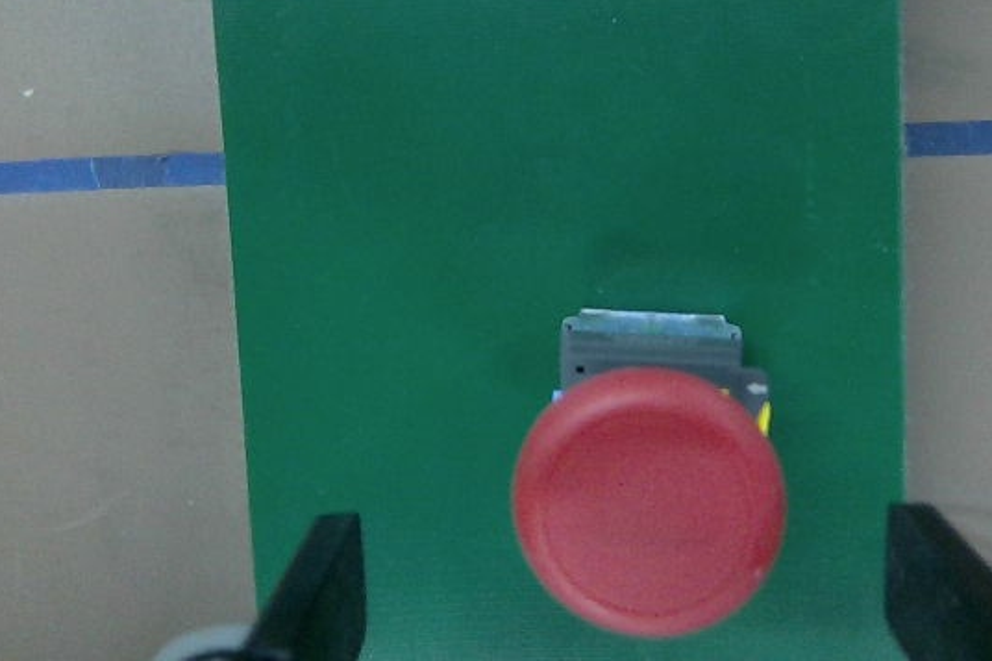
Q1. How far is the red button from where the picture was taken? [cm] Answer in JSON.
A1. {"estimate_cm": 15.2}

Q2. To get the tool pointing straight at the red button, which way do I go and by how much? [cm] Answer in JSON. Use signs: + is right and down.
A2. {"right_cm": 0.5, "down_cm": -1.2}

